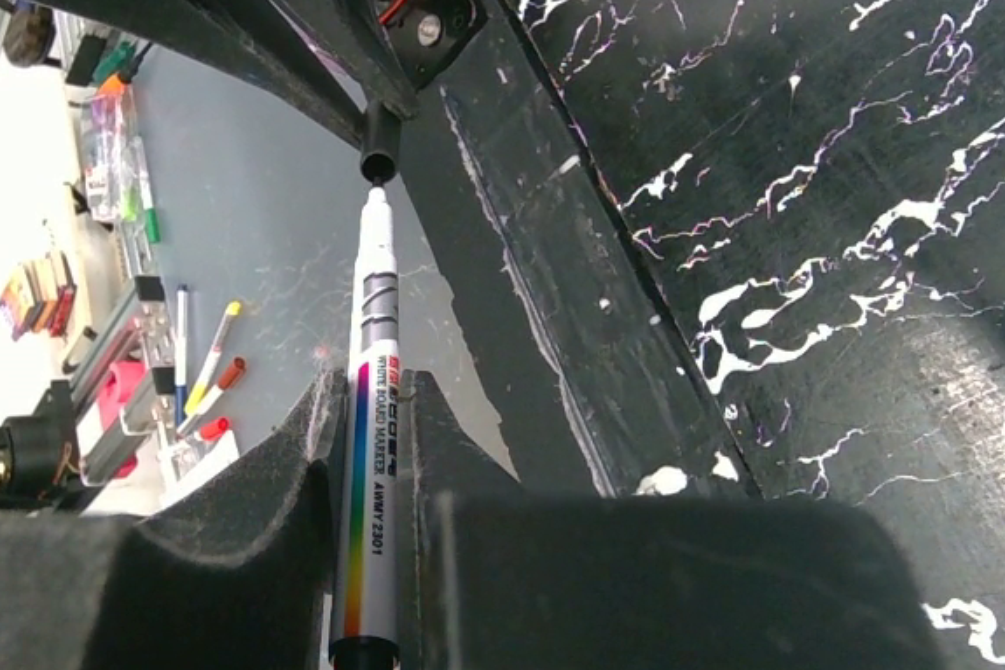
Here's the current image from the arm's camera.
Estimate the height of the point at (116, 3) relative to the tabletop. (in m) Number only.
0.26
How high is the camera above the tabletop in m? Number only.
0.32
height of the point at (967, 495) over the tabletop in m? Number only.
0.00
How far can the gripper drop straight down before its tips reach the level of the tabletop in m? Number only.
0.23
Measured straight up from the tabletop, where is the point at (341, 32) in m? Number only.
0.20
